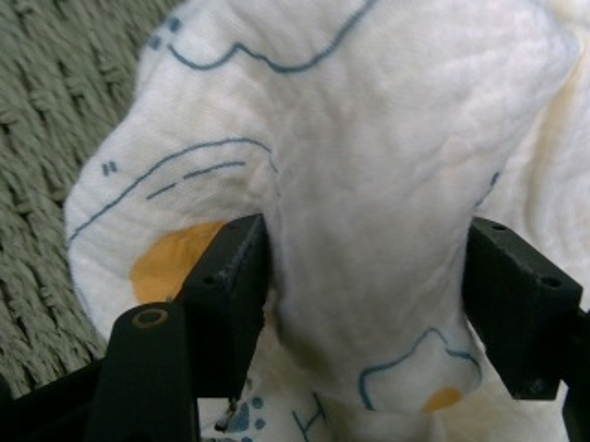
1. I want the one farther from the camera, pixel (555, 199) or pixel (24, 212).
pixel (24, 212)
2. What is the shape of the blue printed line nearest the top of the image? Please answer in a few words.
A wavy, curved line
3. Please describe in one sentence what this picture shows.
A black two-jawed gripper is positioned around a bunched portion of a pale, printed cloth, with a woven surface visible at the left.
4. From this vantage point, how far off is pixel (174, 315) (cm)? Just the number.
6.7
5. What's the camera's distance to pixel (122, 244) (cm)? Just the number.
9.8
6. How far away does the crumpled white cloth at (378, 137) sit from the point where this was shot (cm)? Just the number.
7.8
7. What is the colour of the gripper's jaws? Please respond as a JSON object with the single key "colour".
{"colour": "black"}
